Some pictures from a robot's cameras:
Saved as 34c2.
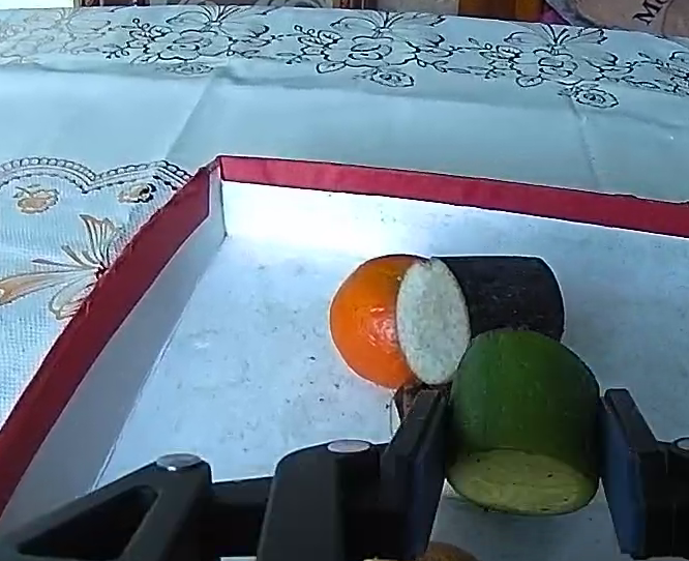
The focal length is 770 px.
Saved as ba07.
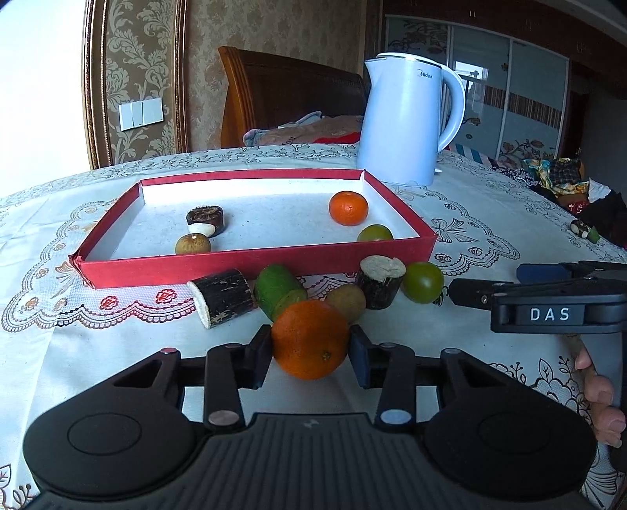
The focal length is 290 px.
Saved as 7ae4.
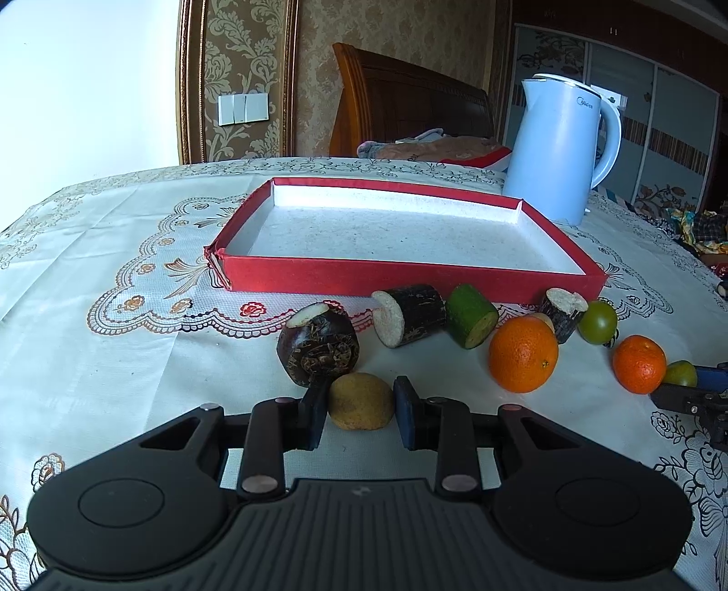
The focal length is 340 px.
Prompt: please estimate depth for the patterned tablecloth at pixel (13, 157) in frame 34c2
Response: 360 mm

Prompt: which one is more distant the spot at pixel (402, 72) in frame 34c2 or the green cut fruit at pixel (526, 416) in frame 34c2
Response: The spot at pixel (402, 72) in frame 34c2

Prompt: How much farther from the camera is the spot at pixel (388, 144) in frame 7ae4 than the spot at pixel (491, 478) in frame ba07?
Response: 1163 mm

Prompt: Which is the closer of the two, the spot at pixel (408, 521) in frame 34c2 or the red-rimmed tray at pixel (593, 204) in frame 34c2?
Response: The spot at pixel (408, 521) in frame 34c2

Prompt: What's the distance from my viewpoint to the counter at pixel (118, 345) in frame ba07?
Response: 165 mm

